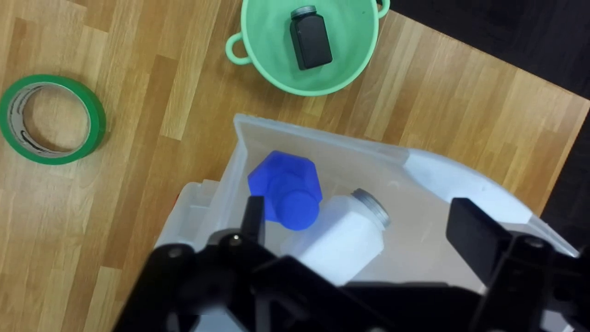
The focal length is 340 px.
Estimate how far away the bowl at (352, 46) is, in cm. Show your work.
Physical span ≈ 17.2 cm
Edges: (225, 48), (374, 48)
Span in the image = 374 − 225 = 149 px
Distance = focal length × physical span ÷ span in the image = 340 × 17.2 ÷ 149 = 39.2 cm
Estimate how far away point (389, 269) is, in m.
0.260
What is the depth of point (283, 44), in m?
0.426
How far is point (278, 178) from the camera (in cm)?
20.0
